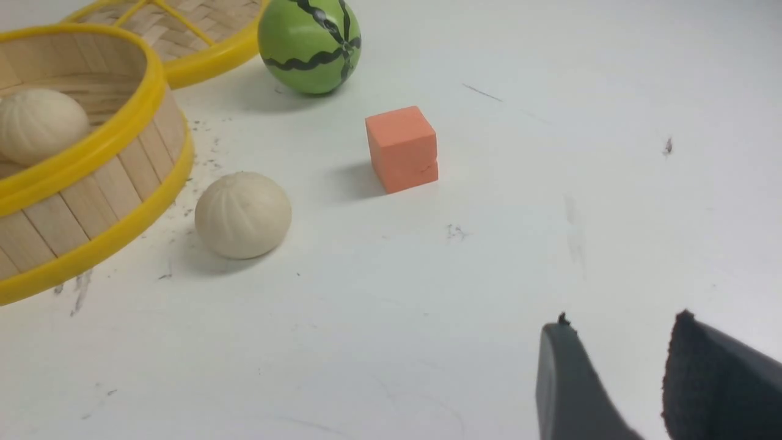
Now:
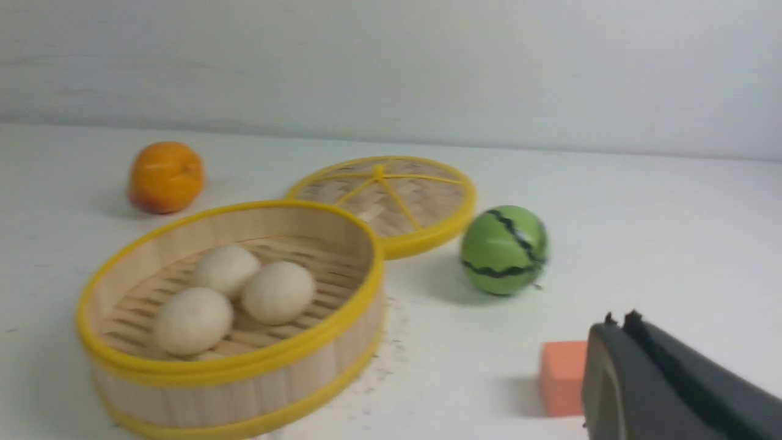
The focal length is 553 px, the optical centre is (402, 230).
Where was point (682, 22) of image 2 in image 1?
out of view
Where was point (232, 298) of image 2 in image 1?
out of view
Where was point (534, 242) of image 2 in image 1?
[338, 20]
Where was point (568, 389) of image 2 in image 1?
[401, 155]
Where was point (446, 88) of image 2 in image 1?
out of view
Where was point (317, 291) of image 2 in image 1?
[95, 123]
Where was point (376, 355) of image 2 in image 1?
[190, 178]
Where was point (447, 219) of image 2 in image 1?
[247, 30]
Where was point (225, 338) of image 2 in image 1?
out of view
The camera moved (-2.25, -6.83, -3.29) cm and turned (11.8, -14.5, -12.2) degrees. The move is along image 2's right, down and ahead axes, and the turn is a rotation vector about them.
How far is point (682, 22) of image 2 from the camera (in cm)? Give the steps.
Match in image 1: out of view, so can't triangulate
Depth: about 65.0 cm
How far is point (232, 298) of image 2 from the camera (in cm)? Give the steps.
Match in image 1: out of view, so can't triangulate
Depth: about 42.9 cm
